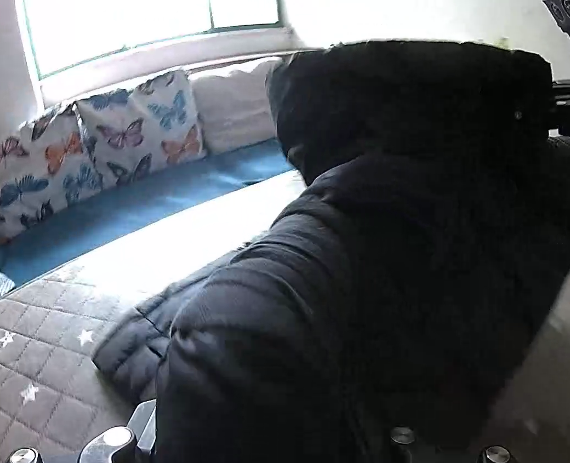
Is the gap between the camera and point (152, 99) smaller than 3 meters? (Y/N)
Answer: Y.
How far away does point (467, 170) sit from the point where this was shot in meters?
Answer: 0.19
Depth estimate for point (410, 443), please. In meters, please.
Answer: 0.06
